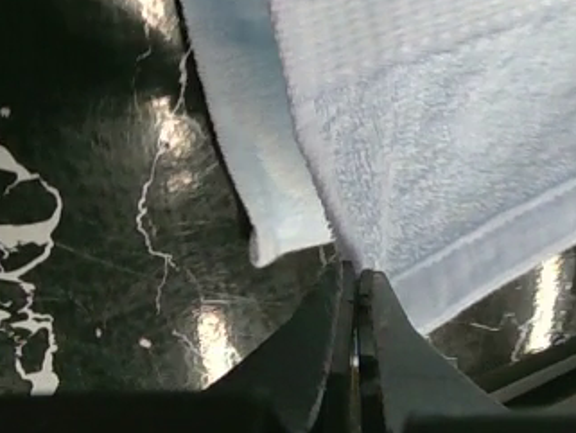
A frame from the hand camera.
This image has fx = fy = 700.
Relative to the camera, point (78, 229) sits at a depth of 7.7 inches.
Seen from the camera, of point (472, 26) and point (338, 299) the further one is point (472, 26).
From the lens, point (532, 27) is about 8.0 inches away.
